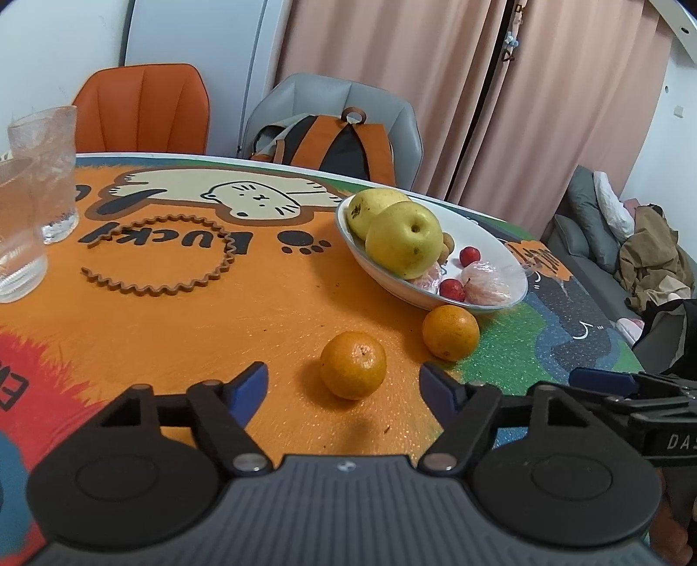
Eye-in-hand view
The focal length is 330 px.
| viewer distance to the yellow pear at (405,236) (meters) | 0.222 |
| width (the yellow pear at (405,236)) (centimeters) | 5.5 |
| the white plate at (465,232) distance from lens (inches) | 14.9 |
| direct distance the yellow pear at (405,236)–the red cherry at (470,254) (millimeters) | 153 |
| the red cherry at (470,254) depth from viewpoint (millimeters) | 340 |
